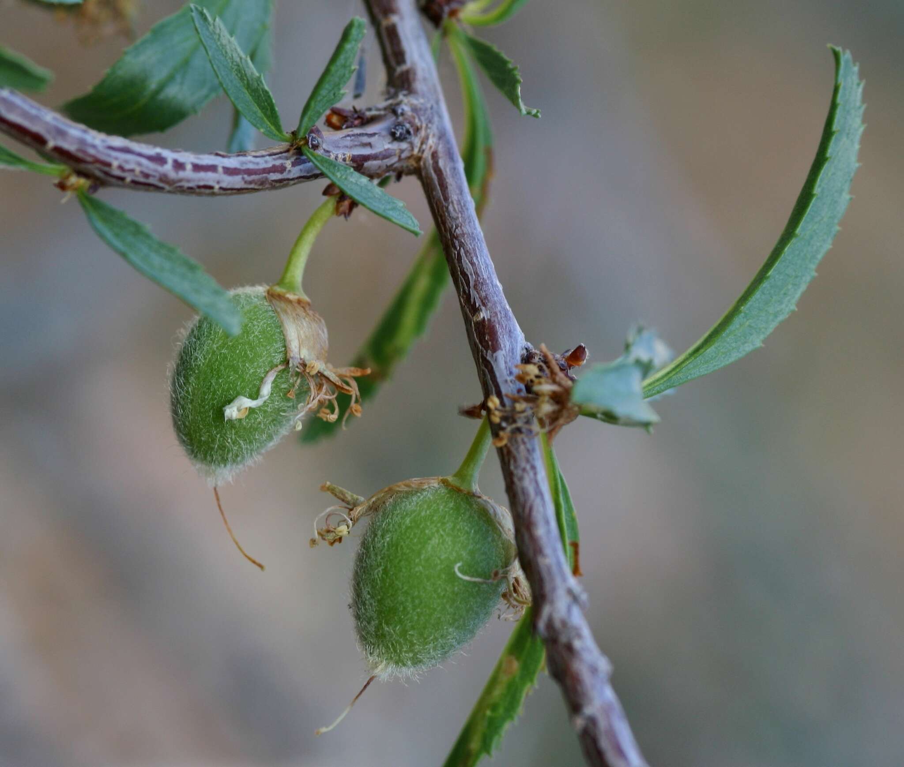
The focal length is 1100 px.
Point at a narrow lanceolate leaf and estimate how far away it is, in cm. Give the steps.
Location: (790, 243)
Edges: (652, 395), (860, 83)
Apparent span = sqrt((860 - 652)^2 + (395 - 83)^2) = 375 px
True span ≈ 2.5 cm
Depth = focal length * true span / apparent span = 1100 * 2.5 / 375 = 7.3 cm
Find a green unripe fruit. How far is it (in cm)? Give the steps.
Location: (427, 573)
Edges: (385, 676), (461, 490)
Apparent span = sqrt((461 - 385)^2 + (676 - 490)^2) = 201 px
True span ≈ 1.2 cm
Depth = focal length * true span / apparent span = 1100 * 1.2 / 201 = 6.6 cm
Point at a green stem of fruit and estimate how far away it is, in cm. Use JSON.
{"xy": [305, 247], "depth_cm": 7.1}
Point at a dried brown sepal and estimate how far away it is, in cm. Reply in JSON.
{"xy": [314, 358], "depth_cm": 6.8}
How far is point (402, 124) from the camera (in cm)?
6.9
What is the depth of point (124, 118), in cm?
7.9
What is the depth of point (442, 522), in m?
0.065
